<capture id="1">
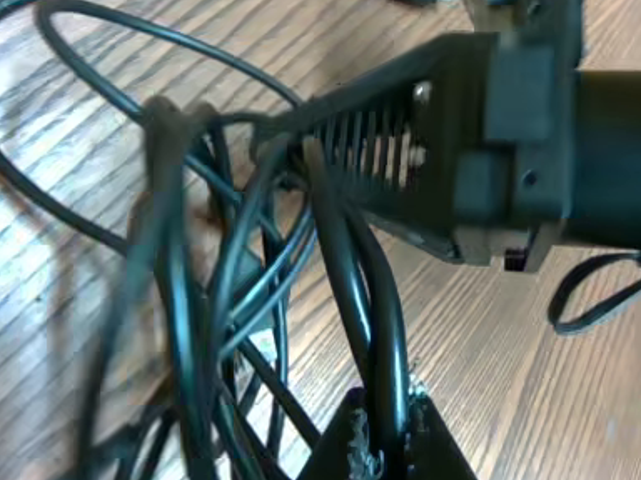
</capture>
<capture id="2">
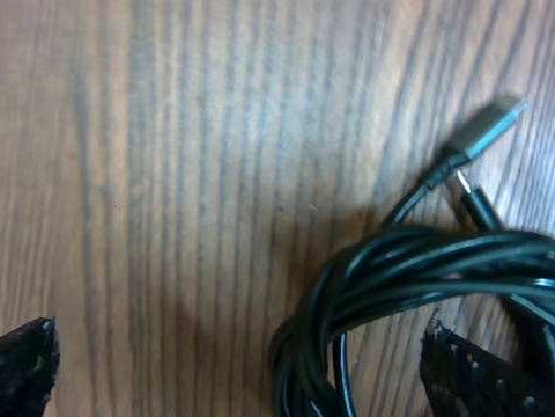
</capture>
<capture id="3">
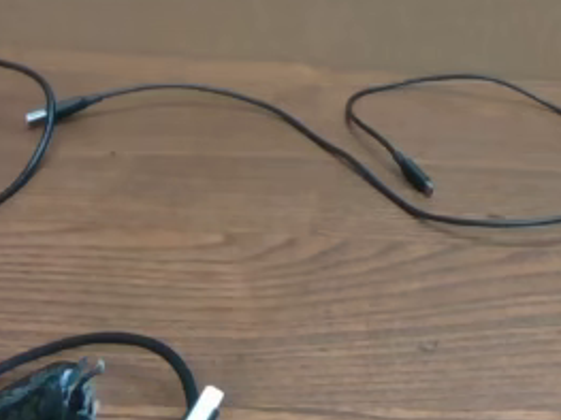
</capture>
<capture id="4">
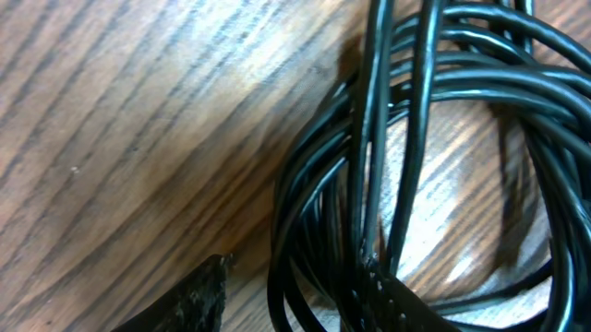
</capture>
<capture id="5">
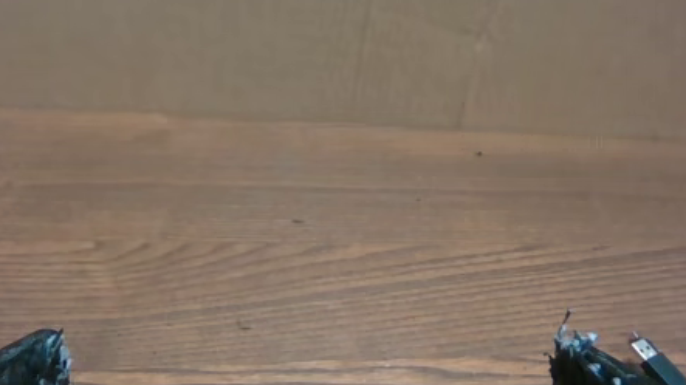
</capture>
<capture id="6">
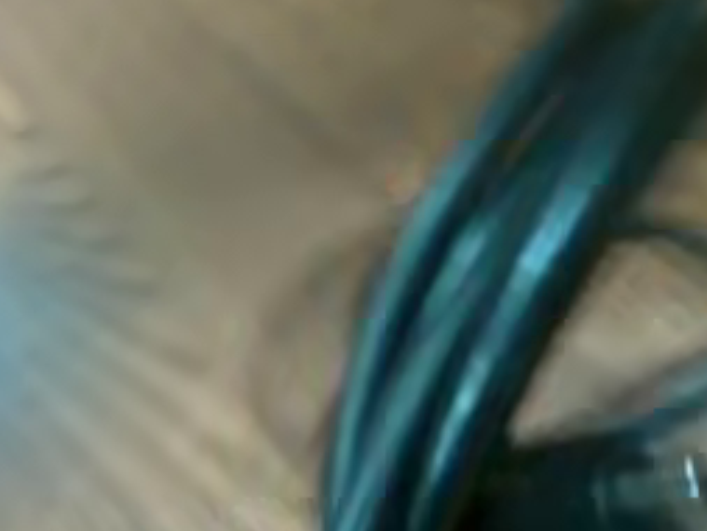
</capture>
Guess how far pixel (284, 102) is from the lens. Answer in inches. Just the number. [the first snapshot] 9.9
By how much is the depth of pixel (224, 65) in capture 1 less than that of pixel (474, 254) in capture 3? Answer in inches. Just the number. 5.9
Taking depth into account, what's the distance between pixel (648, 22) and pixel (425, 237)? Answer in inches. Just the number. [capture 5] 18.1
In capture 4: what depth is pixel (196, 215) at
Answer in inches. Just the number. 3.7
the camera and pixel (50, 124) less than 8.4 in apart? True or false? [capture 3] False
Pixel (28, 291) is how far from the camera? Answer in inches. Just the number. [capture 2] 6.3
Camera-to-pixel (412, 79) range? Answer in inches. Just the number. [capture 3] 22.7
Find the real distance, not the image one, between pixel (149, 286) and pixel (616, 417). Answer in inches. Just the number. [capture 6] 7.5
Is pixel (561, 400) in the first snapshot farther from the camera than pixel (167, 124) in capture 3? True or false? False
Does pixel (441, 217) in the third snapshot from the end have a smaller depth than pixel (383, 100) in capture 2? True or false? True
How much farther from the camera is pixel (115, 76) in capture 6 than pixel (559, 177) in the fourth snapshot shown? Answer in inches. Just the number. 13.0
